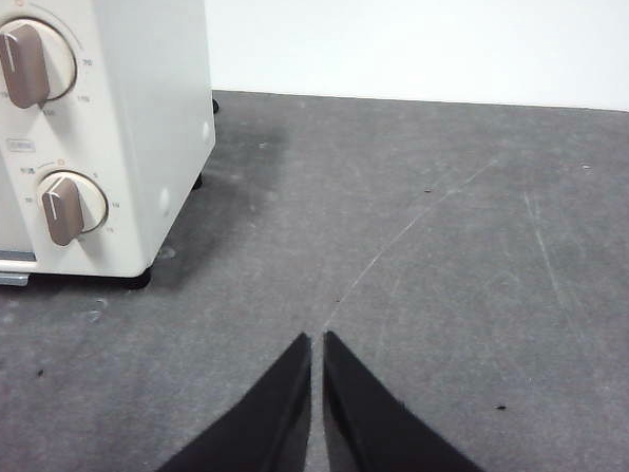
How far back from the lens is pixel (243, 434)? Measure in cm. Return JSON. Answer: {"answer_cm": 7.5}
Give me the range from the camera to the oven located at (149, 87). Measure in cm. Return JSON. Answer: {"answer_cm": 27.3}
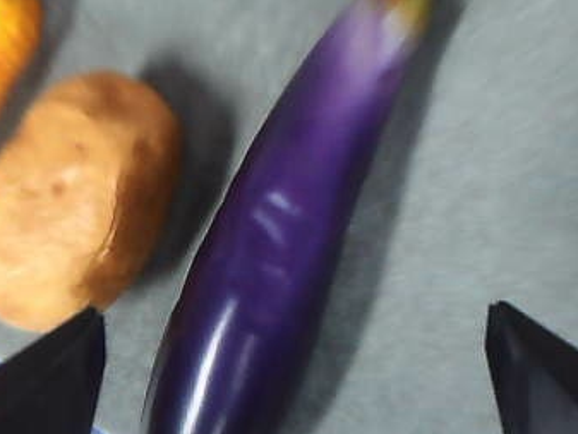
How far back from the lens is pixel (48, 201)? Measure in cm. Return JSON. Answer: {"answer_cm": 25.4}
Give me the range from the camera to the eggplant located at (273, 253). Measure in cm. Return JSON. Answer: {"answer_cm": 23.1}
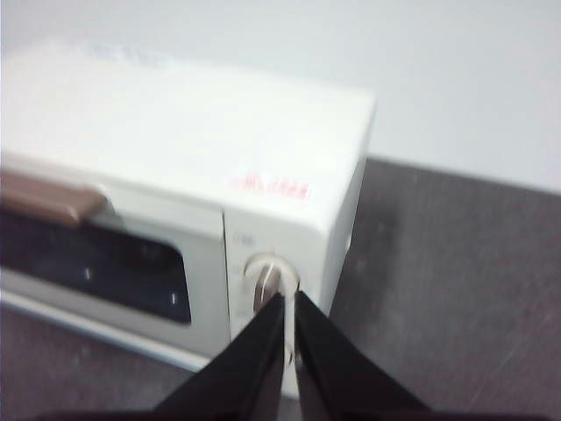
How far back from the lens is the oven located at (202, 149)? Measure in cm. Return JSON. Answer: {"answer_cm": 27.6}
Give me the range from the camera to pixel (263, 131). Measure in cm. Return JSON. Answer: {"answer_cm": 30.4}
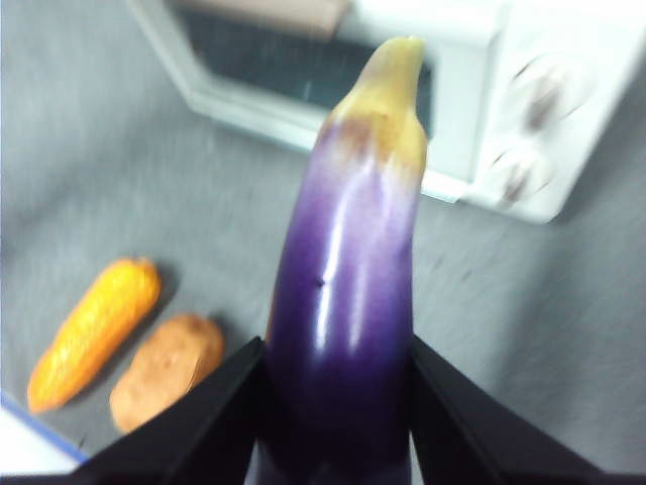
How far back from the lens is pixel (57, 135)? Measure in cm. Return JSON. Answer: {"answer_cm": 53.3}
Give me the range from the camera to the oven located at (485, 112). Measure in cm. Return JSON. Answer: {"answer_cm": 28.5}
